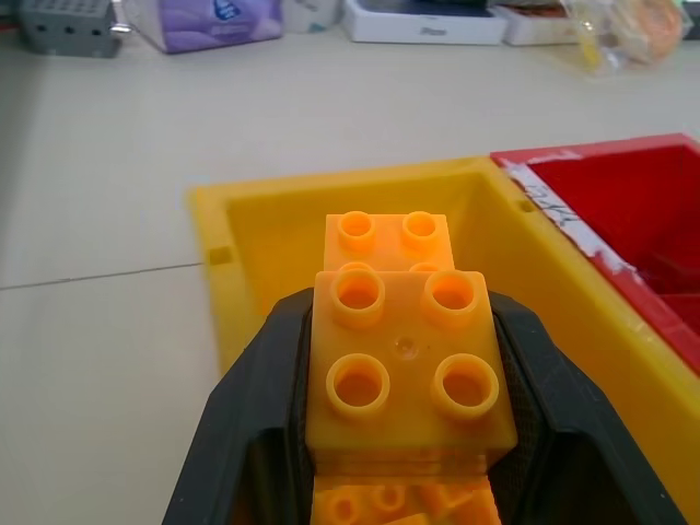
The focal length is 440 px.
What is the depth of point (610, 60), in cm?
45.4
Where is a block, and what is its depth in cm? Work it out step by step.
Location: (408, 366)
Opposite edges: (410, 472), (415, 272)
Size in pixels = sqrt((415 - 410)**2 + (472 - 272)**2) = 200 px
Actual size ~ 3.6 cm
Distance from the camera = focal length * actual size / size in pixels = 440 * 3.6 / 200 = 7.9 cm
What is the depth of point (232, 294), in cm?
10.1
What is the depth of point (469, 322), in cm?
7.8
